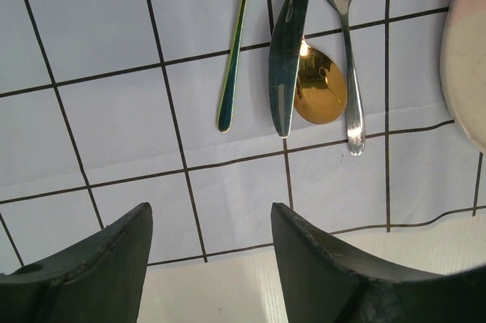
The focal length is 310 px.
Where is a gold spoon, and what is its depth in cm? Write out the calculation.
Location: (321, 94)
Opposite edges: (317, 123), (326, 55)
Size in the image = √((326 − 317)² + (123 − 55)²) = 69 px
Actual size ≈ 5.0 cm
Distance = focal length × actual size / size in the image = 310 × 5.0 / 69 = 22.5 cm
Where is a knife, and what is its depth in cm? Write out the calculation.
Location: (285, 42)
Opposite edges: (268, 65), (297, 69)
Size in the image = √((297 − 268)² + (69 − 65)²) = 29 px
Actual size ≈ 2.0 cm
Distance = focal length × actual size / size in the image = 310 × 2.0 / 29 = 21.4 cm
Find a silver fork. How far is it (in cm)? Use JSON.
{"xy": [355, 121], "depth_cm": 24.0}
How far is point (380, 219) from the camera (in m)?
0.27
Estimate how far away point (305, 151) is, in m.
0.25
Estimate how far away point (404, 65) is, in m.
0.23
